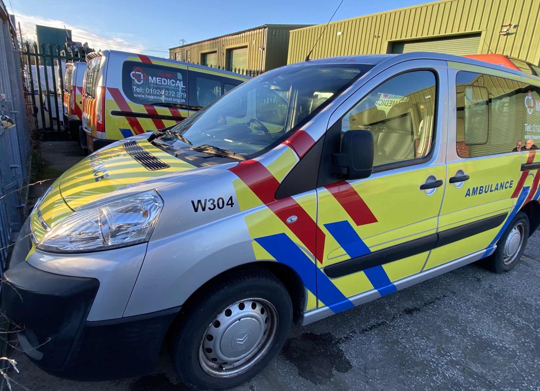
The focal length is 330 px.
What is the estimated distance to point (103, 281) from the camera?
145cm

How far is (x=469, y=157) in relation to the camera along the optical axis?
2529mm

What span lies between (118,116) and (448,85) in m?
4.74

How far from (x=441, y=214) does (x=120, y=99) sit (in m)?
4.90

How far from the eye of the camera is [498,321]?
9.05 ft

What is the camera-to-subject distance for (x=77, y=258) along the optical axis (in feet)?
4.91

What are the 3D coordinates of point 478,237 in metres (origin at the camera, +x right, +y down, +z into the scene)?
(1.84, 0.37, 2.90)

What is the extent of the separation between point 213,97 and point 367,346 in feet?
17.3

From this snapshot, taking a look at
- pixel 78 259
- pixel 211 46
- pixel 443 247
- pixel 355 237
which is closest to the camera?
pixel 78 259

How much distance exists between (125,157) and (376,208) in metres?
1.69

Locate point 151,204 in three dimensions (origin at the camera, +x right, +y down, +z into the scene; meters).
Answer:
(-0.54, 0.04, 1.56)

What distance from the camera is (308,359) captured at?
7.30ft

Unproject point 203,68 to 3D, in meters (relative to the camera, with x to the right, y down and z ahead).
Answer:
(-1.24, -2.38, 6.25)

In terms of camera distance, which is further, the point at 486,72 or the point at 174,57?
the point at 174,57

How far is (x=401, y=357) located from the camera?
2.30m

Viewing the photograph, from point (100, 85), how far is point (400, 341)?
5.28m

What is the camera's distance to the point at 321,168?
1.85m

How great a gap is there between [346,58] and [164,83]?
414 centimetres

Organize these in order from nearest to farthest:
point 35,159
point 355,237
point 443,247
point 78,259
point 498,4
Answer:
point 78,259 → point 355,237 → point 443,247 → point 35,159 → point 498,4

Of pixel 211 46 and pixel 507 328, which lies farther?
pixel 211 46

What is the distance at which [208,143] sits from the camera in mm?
2302

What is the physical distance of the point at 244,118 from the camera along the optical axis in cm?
252

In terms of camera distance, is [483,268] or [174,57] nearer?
[483,268]
